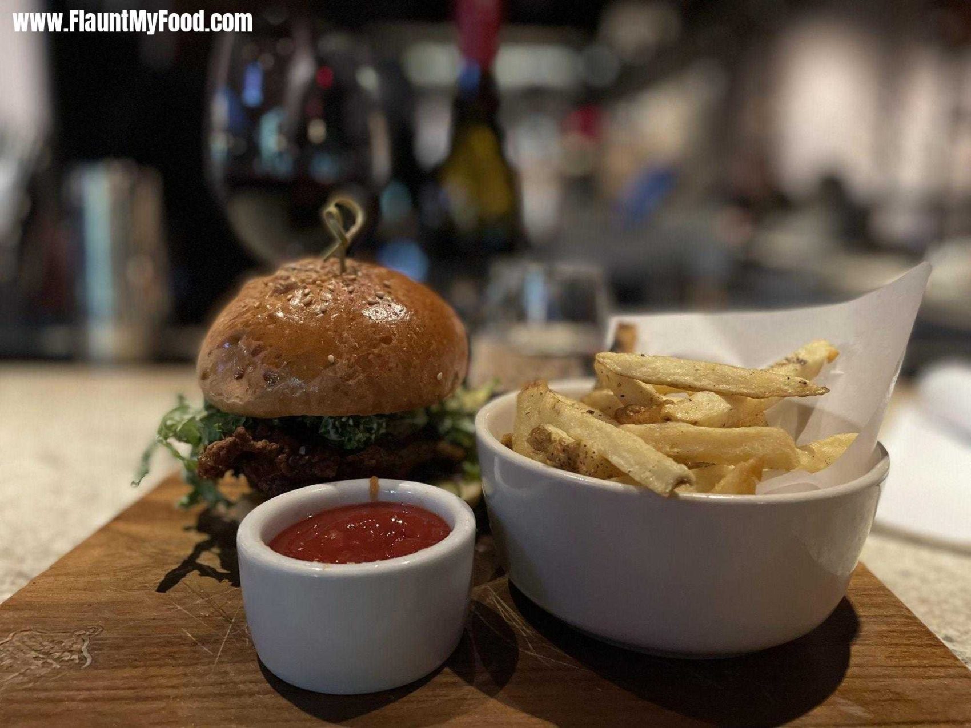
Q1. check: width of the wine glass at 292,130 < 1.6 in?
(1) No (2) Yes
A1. 1

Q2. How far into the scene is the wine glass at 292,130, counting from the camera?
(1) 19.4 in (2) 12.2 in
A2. 1

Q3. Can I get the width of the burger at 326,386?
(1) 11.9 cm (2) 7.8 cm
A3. 1

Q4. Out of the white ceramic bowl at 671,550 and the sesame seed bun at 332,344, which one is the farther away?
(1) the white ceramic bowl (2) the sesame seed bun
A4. 2

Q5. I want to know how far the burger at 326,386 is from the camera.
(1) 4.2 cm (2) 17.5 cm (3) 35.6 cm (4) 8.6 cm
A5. 3

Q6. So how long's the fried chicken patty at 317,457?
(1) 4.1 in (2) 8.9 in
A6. 1

